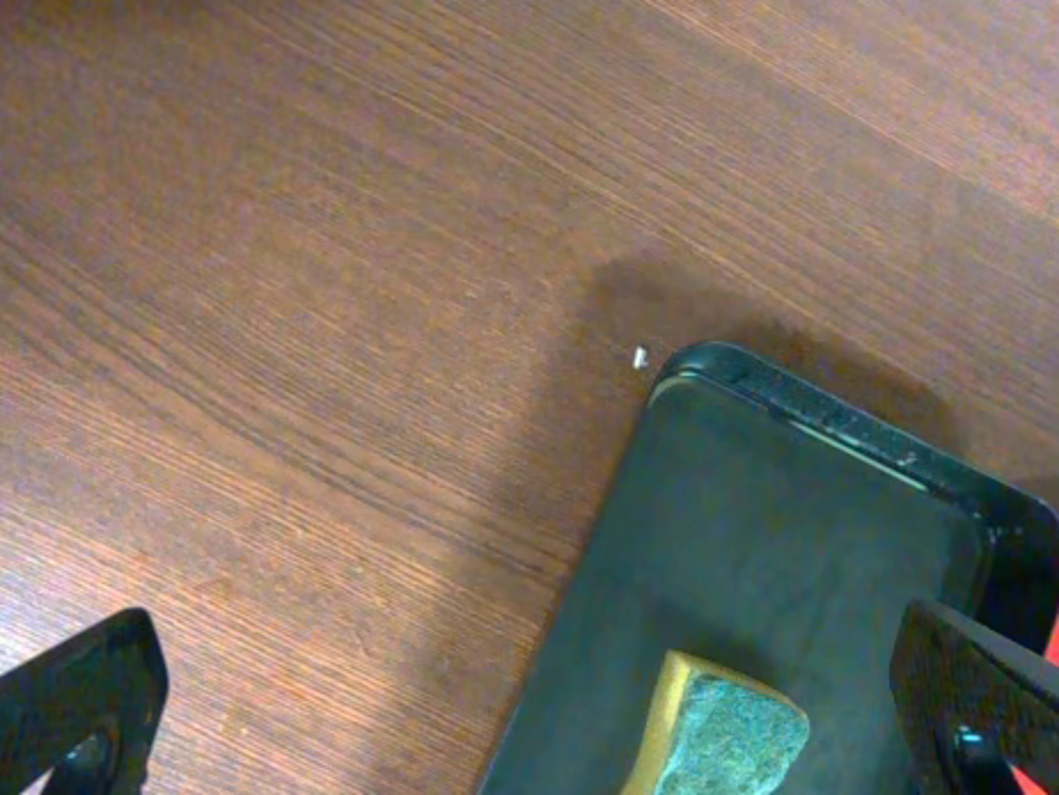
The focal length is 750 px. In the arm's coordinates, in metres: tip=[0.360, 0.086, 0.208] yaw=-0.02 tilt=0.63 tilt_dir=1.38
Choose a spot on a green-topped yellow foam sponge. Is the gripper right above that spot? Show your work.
Green-topped yellow foam sponge: pixel (727, 727)
Going straight down, the gripper lands at: (463, 551)
Gap right in the picture ≈ 0.101 m
Gap up in the picture ≈ -0.064 m
Picture right, in the arm's axes = (cos(yaw), sin(yaw)) = (cos(-0.02), sin(-0.02)) = (1.000, -0.020)
Picture up, in the arm's axes = (-sin(yaw), cos(yaw)) = (0.020, 1.000)
Move = gap right · picture right + gap up · picture up = 0.101 · (1.000, -0.020) + (-0.064) · (0.020, 1.000) = (0.100, -0.066) m
Goal = tip + move = (0.360, 0.086) + (0.100, -0.066) = (0.460, 0.020) m
Distance to move = √(0.100² + (-0.066)²) = 0.120 m
Lined up (within 0.02 m)? 0.120 ≥ 0.02, so no
